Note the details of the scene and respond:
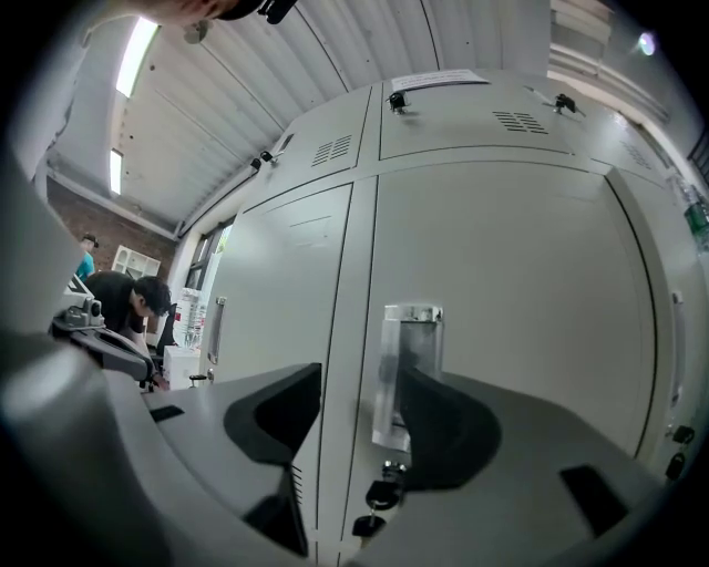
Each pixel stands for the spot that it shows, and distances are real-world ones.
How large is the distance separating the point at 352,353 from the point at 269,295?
0.401ft

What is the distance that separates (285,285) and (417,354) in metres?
0.148

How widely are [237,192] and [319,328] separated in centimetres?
248.4

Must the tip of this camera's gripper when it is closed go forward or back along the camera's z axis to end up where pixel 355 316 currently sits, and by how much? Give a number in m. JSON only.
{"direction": "forward", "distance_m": 0.027}

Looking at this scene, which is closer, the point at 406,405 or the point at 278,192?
the point at 406,405

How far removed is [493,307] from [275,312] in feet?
0.651

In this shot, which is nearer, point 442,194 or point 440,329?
point 440,329

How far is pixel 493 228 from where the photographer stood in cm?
10.7

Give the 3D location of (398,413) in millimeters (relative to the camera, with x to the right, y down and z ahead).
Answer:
(29, 91, 98)

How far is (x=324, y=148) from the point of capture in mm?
243

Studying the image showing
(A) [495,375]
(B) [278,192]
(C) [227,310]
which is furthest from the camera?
(B) [278,192]

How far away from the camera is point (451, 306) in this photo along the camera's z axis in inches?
4.20

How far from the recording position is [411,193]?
0.480ft

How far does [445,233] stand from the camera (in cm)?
12.3

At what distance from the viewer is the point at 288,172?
10.44 inches

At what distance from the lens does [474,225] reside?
11.4cm

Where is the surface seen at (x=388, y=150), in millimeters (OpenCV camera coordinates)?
(40, -172, 179)

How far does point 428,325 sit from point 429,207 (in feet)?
0.331

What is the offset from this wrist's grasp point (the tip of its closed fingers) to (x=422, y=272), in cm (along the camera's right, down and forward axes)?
(5.7, -6.1, 1.5)

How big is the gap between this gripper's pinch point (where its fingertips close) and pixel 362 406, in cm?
4.1

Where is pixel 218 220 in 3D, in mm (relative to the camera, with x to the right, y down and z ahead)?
(-2285, -1044, 2214)

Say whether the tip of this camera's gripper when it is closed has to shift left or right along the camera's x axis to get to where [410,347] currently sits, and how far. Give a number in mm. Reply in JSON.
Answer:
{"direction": "right", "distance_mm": 44}

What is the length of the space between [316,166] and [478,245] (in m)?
0.252

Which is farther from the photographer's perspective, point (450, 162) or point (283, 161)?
point (283, 161)

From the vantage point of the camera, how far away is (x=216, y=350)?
0.208 metres

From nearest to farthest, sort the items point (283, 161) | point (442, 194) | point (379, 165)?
point (442, 194) < point (379, 165) < point (283, 161)

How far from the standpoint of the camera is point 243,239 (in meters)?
0.256
